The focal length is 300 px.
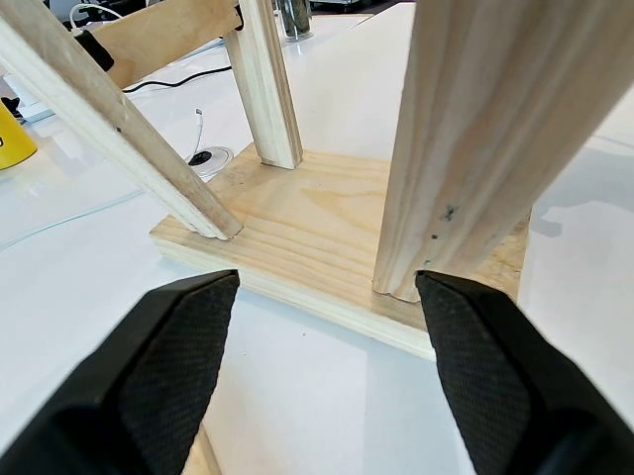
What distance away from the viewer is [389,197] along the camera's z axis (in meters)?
0.097

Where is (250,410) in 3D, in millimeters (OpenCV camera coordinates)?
(-38, 78, 155)

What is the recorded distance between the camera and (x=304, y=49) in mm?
543

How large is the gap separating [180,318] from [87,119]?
0.125 meters

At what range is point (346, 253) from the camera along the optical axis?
18.2cm

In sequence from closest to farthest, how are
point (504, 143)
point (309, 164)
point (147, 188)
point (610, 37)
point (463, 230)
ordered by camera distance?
point (610, 37), point (504, 143), point (463, 230), point (147, 188), point (309, 164)

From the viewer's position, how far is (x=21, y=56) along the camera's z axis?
11.1 cm

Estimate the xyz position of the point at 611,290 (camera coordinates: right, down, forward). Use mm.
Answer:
(162, 17, 168)

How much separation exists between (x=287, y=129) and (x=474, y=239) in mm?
179

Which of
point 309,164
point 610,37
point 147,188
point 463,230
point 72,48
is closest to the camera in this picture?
point 610,37

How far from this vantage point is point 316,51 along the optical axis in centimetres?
52.3

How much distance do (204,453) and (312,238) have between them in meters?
0.125

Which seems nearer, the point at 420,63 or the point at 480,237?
the point at 420,63

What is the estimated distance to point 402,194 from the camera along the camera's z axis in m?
0.092

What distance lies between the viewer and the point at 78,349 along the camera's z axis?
0.195 meters

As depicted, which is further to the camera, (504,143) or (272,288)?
(272,288)

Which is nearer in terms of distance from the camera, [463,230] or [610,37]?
[610,37]

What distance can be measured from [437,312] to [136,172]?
16.5 cm

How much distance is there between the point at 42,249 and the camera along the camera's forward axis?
27.3 cm

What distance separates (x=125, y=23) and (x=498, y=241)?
0.631ft

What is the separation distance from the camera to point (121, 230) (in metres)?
0.274

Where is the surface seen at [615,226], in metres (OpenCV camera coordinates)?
(0.191, -0.022, 0.195)

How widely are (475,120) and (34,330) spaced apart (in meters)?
0.292
